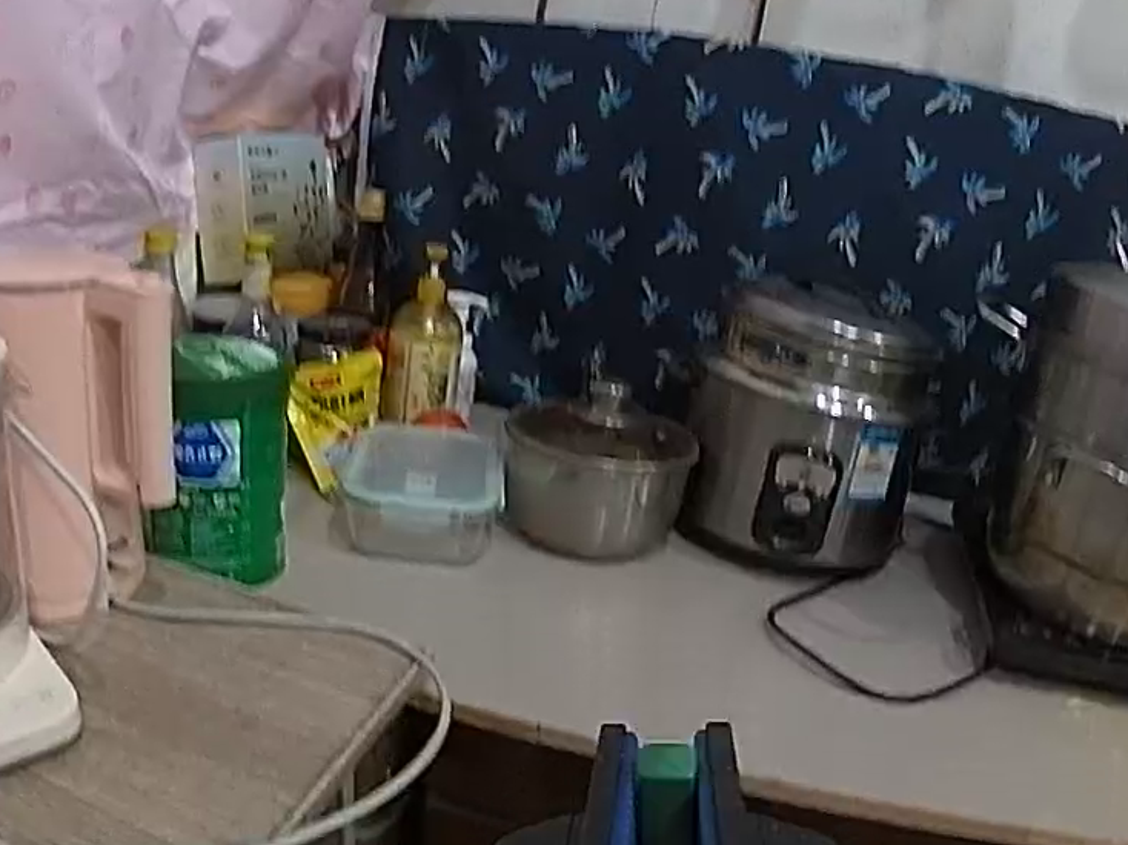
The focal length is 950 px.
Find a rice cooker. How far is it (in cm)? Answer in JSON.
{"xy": [812, 412], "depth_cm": 86.1}
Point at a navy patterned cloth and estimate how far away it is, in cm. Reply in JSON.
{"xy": [598, 183], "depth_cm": 110.7}
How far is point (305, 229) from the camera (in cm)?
104.4
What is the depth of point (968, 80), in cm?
107.5
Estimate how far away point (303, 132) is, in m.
1.03
